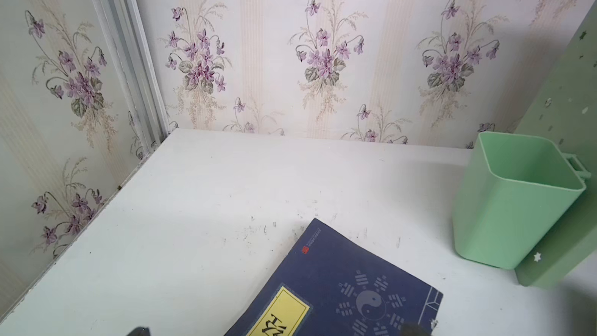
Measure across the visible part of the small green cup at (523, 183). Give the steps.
True span ~ 12.9 cm
Edge pixels: (493, 265), (541, 137)
Span in the image = sqrt((541 - 493)**2 + (265 - 137)**2) = 137 px
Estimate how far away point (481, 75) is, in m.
0.430
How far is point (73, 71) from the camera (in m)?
0.351
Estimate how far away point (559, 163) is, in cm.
23.3
